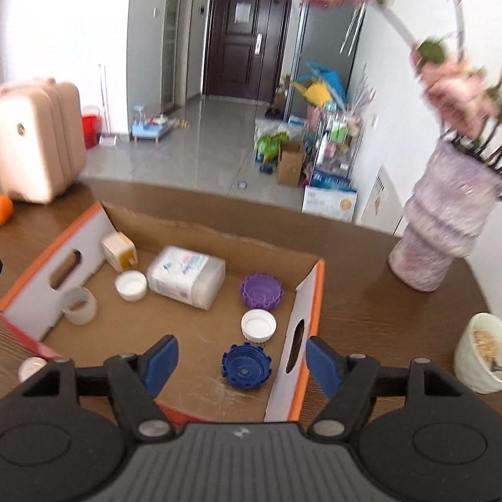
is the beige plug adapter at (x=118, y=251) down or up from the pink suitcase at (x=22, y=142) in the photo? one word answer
Down

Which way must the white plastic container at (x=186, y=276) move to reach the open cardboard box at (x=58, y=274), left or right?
Left

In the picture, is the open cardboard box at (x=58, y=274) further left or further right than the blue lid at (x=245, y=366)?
Left

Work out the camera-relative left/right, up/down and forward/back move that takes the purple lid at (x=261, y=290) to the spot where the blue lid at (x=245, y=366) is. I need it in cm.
Left 2.0 centimeters, down 7.6 centimeters and back 7.1 centimeters

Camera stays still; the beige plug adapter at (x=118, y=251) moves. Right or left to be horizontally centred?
Right

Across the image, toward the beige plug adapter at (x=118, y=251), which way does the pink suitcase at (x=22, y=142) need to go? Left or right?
Right

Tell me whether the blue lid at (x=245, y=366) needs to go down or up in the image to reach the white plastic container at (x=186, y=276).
Up

